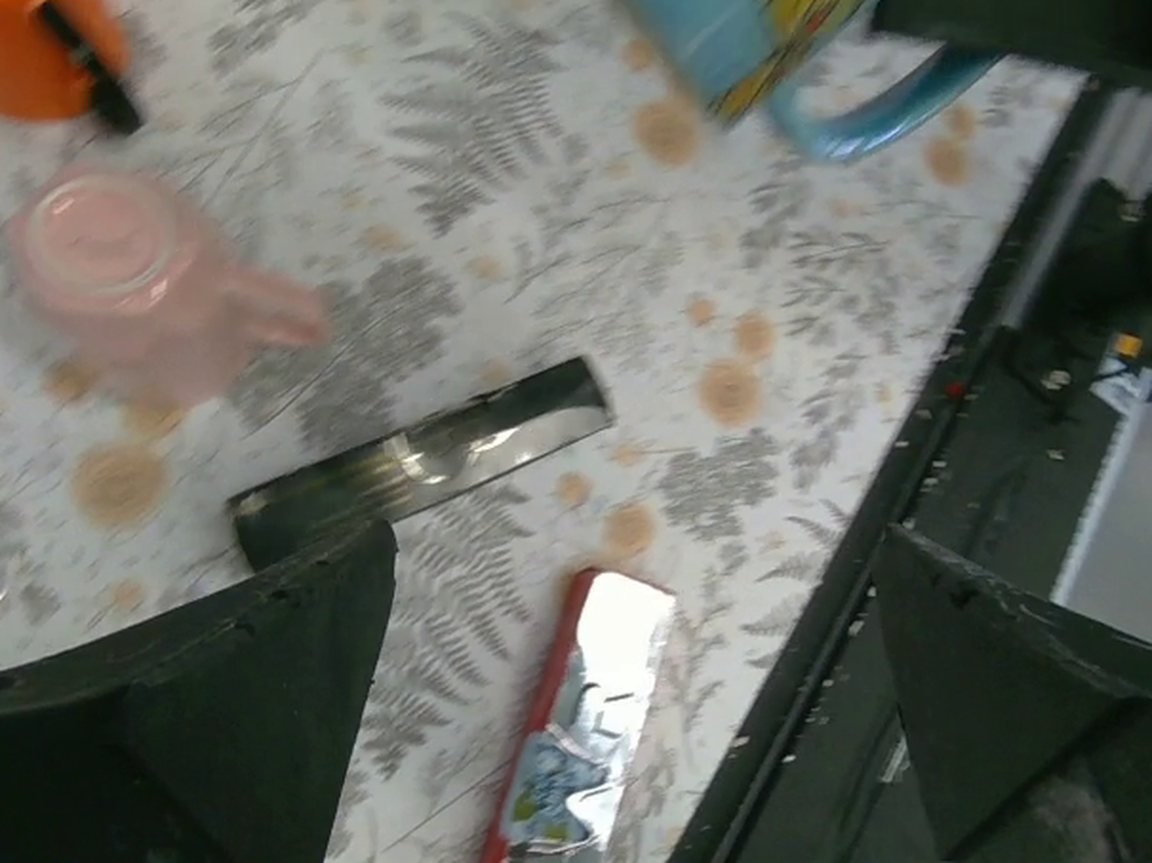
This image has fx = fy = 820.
Question: Could a parallel gripper set to 100 mm close around the pink mug located at (x=168, y=313)? Answer yes or no.
Answer: yes

Question: How much does the pink mug located at (x=168, y=313) measure along its longest side?
Answer: I'd put the pink mug located at (x=168, y=313) at 112 mm.

Question: Of the orange mug located at (x=16, y=29) and the blue mug located at (x=739, y=23), which lies nearer to the camera?
Answer: The blue mug is nearer.

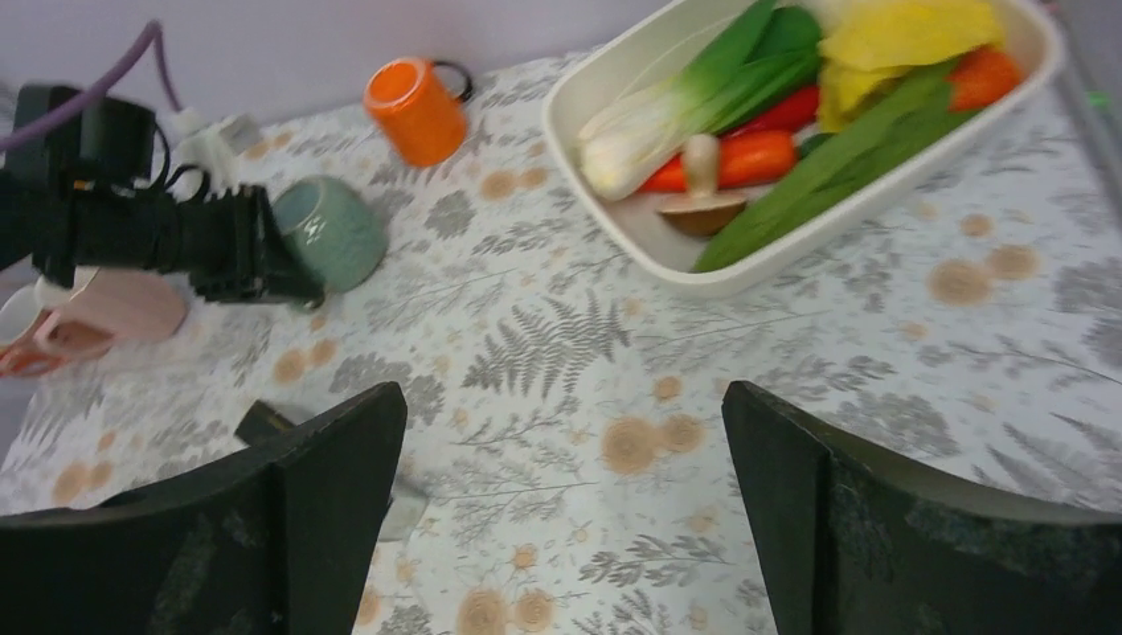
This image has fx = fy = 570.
Question: Could a parallel gripper set to 66 mm close around the mug located at (x=328, y=224)? Answer yes or no.
Answer: no

